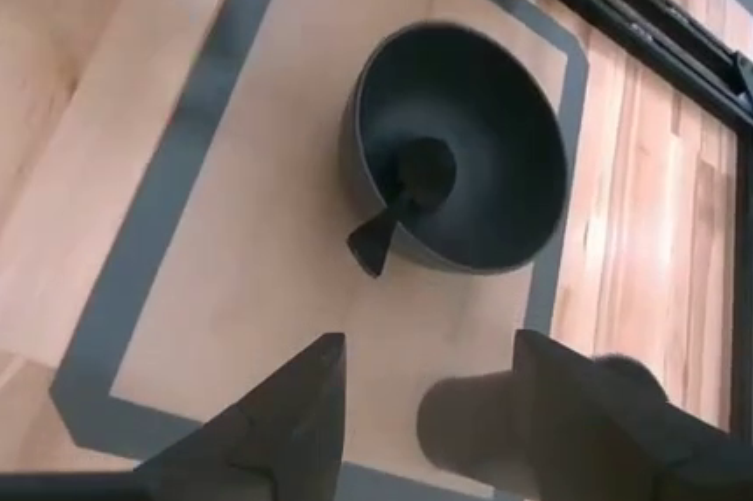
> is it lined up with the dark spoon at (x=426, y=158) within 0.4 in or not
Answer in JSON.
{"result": false}
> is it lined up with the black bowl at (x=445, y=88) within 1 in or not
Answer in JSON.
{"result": false}
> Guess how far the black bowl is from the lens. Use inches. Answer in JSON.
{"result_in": 14.6}
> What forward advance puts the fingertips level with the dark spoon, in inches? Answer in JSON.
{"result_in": 11.0}
